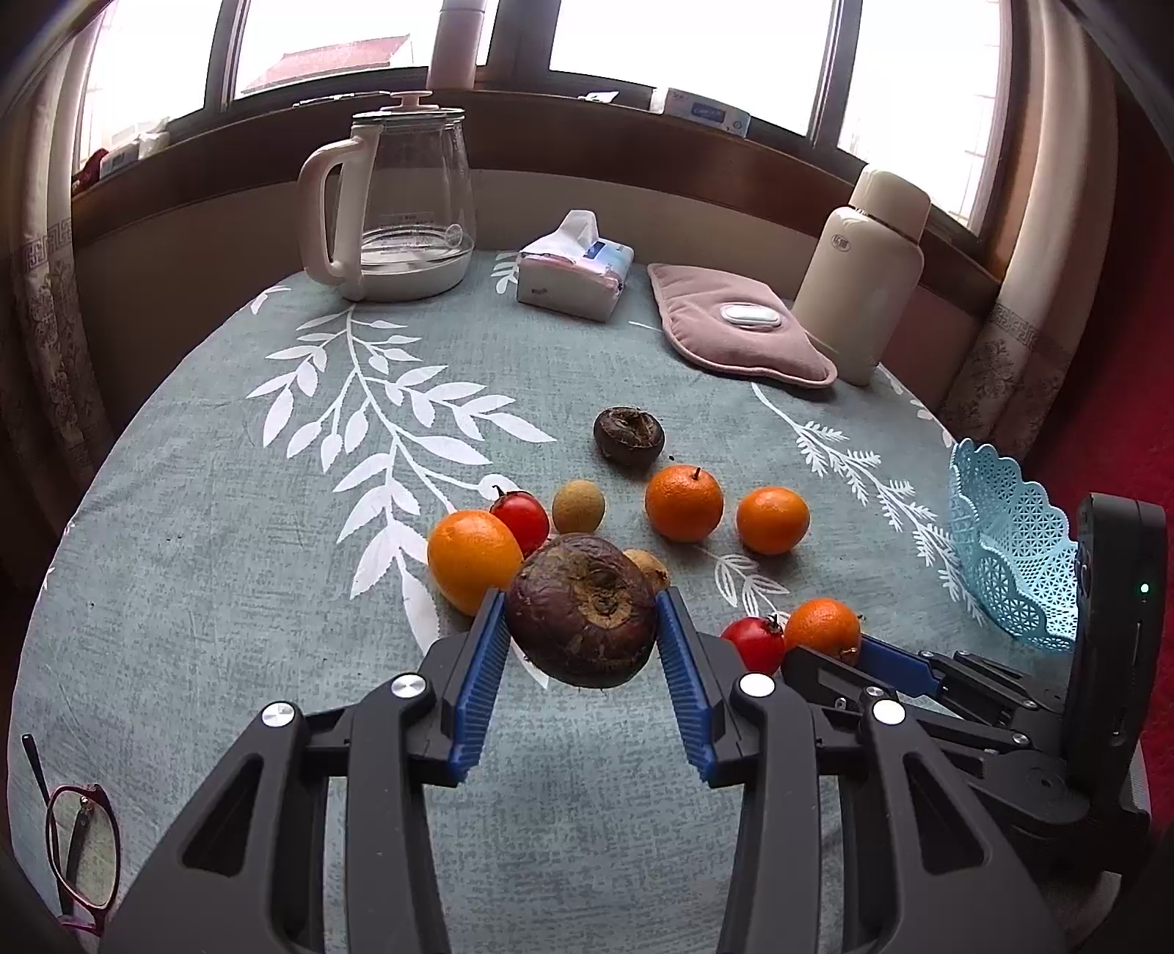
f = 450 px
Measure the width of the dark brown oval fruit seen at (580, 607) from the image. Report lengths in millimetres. 40mm
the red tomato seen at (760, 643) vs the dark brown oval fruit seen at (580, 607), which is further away The red tomato
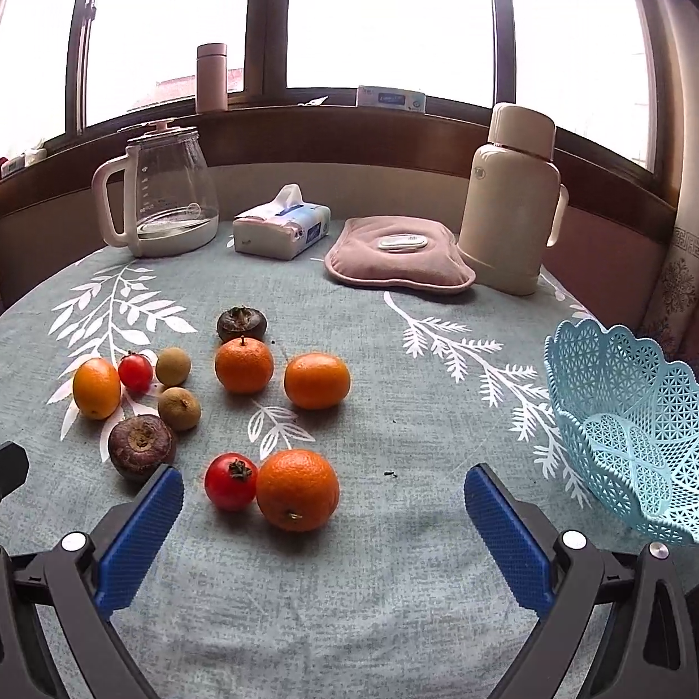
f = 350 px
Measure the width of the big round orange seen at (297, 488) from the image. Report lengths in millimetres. 37mm
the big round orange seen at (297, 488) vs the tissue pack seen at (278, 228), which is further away The tissue pack
